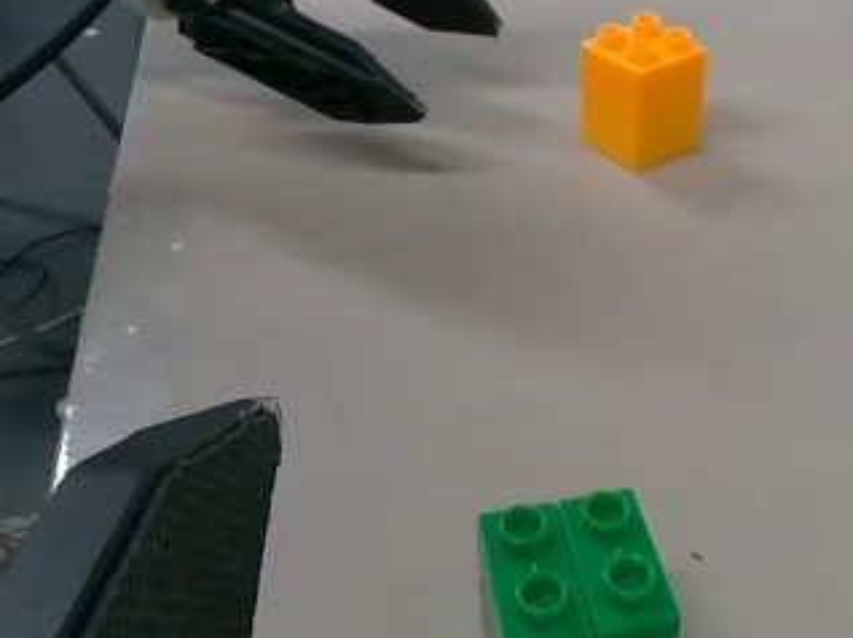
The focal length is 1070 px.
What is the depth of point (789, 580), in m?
0.228
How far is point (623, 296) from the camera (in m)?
0.308
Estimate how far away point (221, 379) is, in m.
0.278
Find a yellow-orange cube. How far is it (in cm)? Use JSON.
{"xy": [645, 68], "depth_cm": 34.1}
